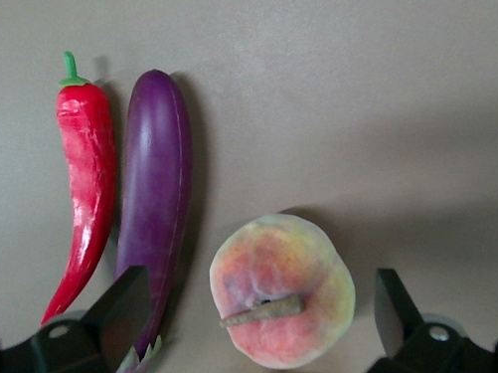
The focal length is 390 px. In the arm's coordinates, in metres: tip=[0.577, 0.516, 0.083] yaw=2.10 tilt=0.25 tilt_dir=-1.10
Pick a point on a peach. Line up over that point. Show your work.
Peach: at (281, 289)
Going straight down, the gripper lands at: (281, 253)
Gap right in the picture ≈ 0.001 m
Gap up in the picture ≈ -0.016 m
Picture right, in the arm's axes = (cos(yaw), sin(yaw)) = (cos(2.10), sin(2.10)) = (-0.505, 0.863)
Picture up, in the arm's axes = (-sin(yaw), cos(yaw)) = (-0.863, -0.505)
Move = gap right × picture right + gap up × picture up = 0.001 × (-0.505, 0.863) + (-0.016) × (-0.863, -0.505) = (0.013, 0.009) m
Goal = tip + move = (0.577, 0.516) + (0.013, 0.009) = (0.590, 0.525) m
Distance to move = √(0.013² + 0.009²) = 0.016 m
Already lined up (within 0.02 m)? 0.016 < 0.02, so yes
